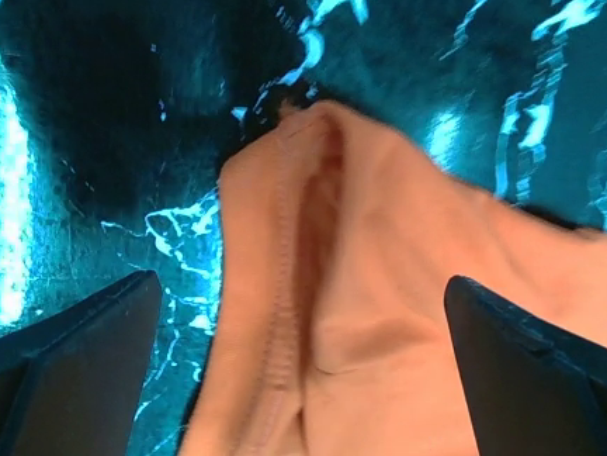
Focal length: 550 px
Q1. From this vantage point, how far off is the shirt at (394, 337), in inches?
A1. 7.8 in or so.

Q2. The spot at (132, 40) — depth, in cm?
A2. Looks like 14.7 cm.

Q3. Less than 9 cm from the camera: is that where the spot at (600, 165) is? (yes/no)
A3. no

